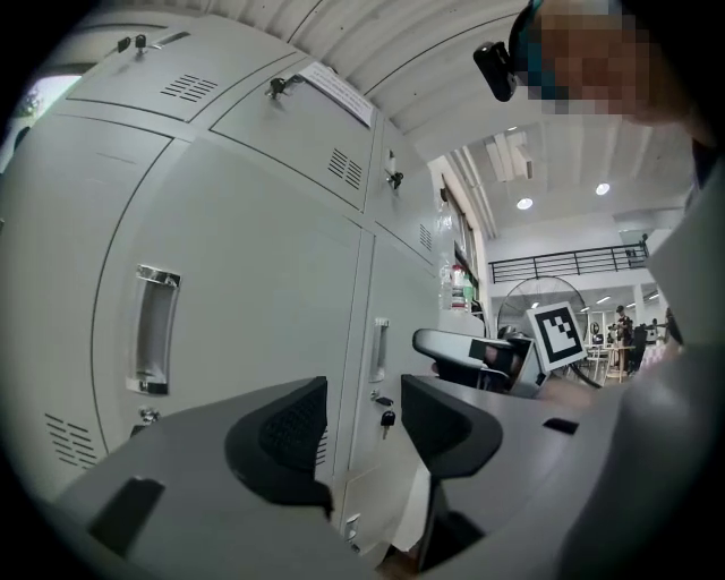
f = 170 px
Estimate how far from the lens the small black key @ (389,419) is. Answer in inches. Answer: 9.4
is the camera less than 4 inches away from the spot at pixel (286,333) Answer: No
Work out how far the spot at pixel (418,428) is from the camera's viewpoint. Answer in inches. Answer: 2.9
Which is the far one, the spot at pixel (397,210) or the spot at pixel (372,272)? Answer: spot at pixel (397,210)
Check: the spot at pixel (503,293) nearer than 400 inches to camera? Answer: Yes
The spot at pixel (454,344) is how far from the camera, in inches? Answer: 6.3
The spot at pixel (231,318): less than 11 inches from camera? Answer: Yes
